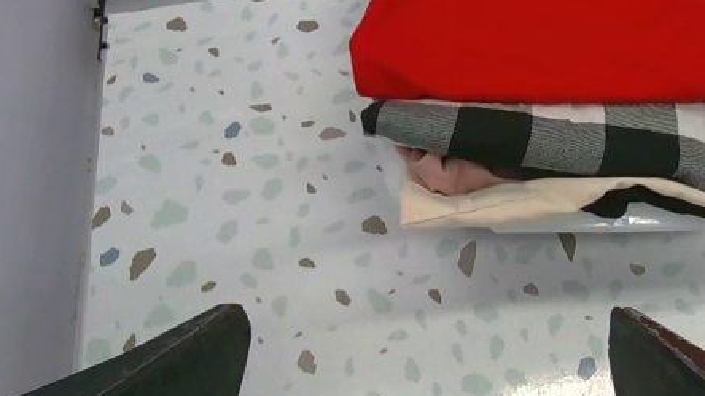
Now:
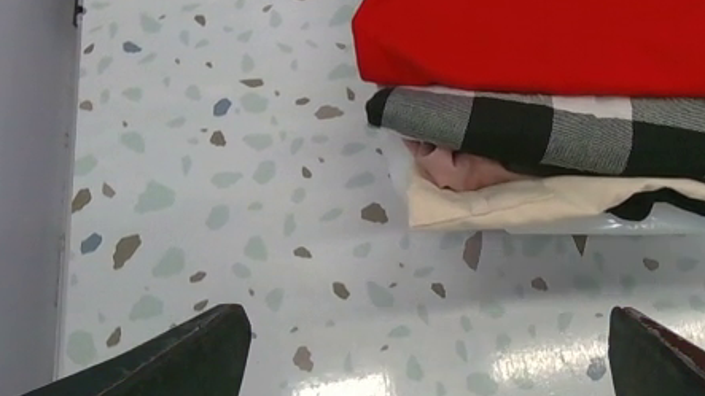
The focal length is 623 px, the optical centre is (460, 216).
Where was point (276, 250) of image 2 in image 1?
[282, 261]
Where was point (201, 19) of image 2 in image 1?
[214, 51]
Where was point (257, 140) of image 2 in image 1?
[265, 160]
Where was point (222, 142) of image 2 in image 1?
[232, 162]
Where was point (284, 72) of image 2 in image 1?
[290, 97]
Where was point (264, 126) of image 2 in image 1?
[272, 147]
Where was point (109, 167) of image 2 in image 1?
[127, 187]
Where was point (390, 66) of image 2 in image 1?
[384, 81]
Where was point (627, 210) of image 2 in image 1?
[604, 208]
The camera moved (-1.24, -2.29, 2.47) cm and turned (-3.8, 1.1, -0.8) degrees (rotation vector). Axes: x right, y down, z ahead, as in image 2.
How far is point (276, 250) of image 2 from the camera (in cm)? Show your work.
Same point in image 1: (282, 261)
Lens distortion: small
With the camera's turn undone = (282, 261) rotated by (3.8, -1.1, 0.8) degrees = (269, 217)
Shift in y = 217 - 250 = -33 px
Pixels from centre = 217 - 216 = 1 px
Depth = (focal length * move down - pixels from centre * move ahead) / shift = (623 * (-2.29) - 1 * 2.47) / (-33) = (-1426.67 - 2.47) / (-33) = -1429.14 / (-33) = 43.3 cm
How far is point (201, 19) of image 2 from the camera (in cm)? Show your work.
Same point in image 1: (214, 51)
Lens distortion: small
With the camera's turn undone = (214, 51) rotated by (3.8, -1.1, 0.8) degrees = (198, 1)
Shift in y = 1 - 19 = -18 px
Pixels from centre = 1 - 216 = -215 px
Depth = (focal length * move down - pixels from centre * move ahead) / shift = (623 * (-2.29) - (-215) * 2.47) / (-18) = (-1426.67 - (-531.05)) / (-18) = -895.62 / (-18) = 49.8 cm
